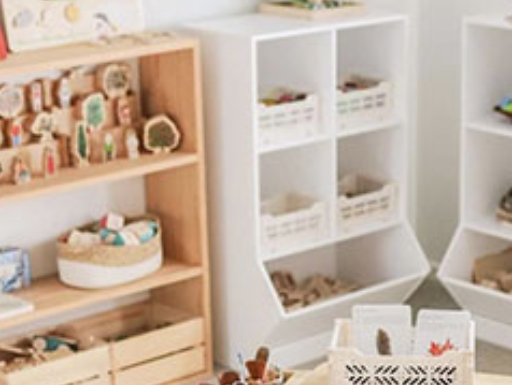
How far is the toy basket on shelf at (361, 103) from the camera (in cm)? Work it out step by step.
Edges: (335, 103), (392, 103)
True size ≈ 20.9 cm
Size in pixels = 392 - 335 = 57 px
Focal length ≈ 1470 px
Depth = focal length * true size / size in pixels = 1470 * 20.9 / 57 = 539.0 cm
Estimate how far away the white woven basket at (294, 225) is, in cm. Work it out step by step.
Edges: (259, 225), (328, 225)
True size ≈ 24.7 cm
Size in pixels = 328 - 259 = 69 px
Depth = focal length * true size / size in pixels = 1470 * 24.7 / 69 = 526.2 cm
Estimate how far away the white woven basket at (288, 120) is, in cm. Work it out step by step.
Edges: (257, 120), (320, 120)
True size ≈ 22.0 cm
Size in pixels = 320 - 257 = 63 px
Depth = focal length * true size / size in pixels = 1470 * 22.0 / 63 = 513.3 cm
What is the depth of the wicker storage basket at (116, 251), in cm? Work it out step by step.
Edges: (56, 263), (162, 238)
True size ≈ 36.2 cm
Size in pixels = sqrt((162 - 56)^2 + (263 - 238)^2) = 109 px
Depth = focal length * true size / size in pixels = 1470 * 36.2 / 109 = 488.2 cm
